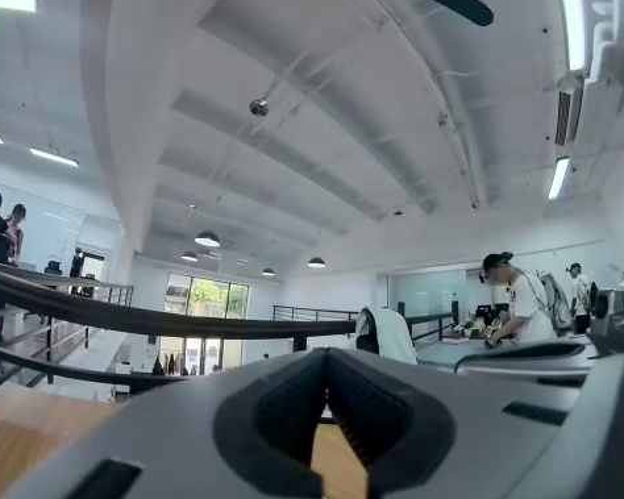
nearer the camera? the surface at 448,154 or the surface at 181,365 surface at 448,154
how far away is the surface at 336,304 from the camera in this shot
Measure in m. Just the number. 5.40
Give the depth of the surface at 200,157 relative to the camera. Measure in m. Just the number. 3.31
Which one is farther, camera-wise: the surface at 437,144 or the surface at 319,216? surface at 319,216
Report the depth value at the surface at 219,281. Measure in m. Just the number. 5.75
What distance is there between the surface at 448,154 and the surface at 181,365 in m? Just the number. 8.26
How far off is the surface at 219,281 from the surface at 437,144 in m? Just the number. 6.27
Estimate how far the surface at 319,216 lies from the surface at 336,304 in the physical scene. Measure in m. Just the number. 2.49
